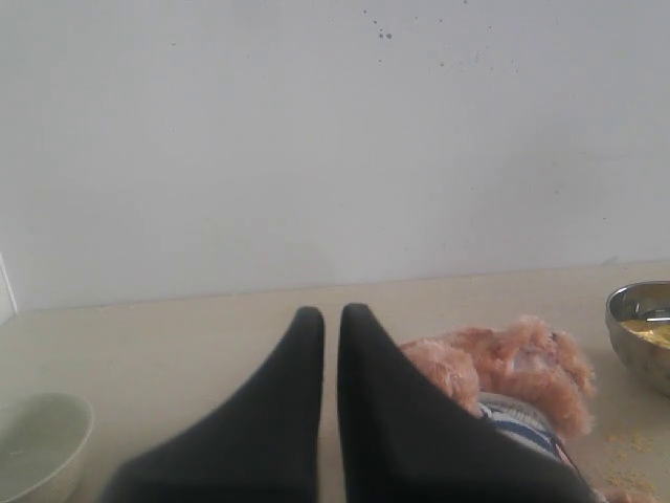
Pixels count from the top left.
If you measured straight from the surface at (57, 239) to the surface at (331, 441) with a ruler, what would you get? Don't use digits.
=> Forty-five centimetres
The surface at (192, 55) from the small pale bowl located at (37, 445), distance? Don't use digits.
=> Forty-two centimetres
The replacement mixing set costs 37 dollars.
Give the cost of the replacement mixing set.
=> 37 dollars
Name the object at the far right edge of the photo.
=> a shiny metal bowl
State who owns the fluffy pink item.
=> can't tell from the photo
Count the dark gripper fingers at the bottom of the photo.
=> two
